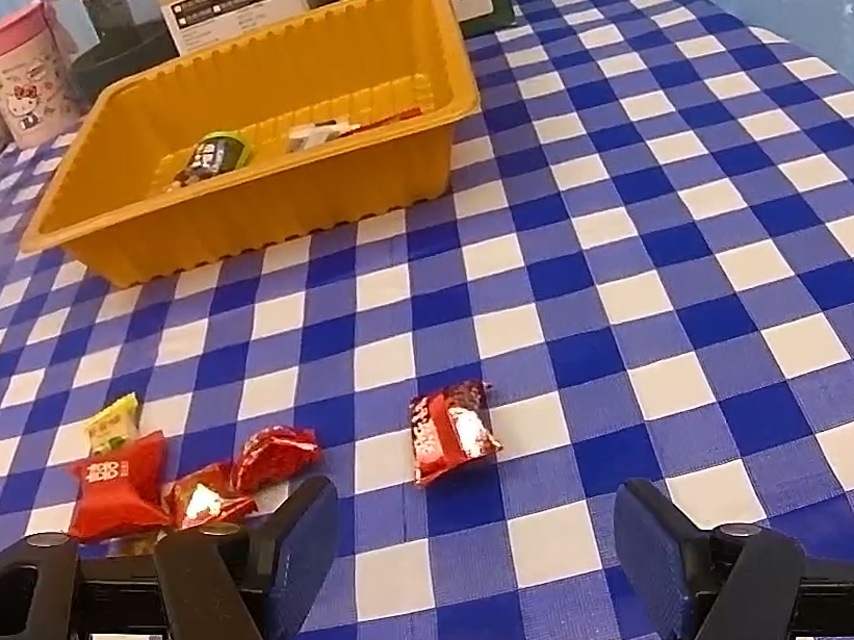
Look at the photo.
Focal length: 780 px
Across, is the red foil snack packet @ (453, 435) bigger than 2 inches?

nope

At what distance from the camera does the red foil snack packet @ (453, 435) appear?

approx. 28.1 centimetres

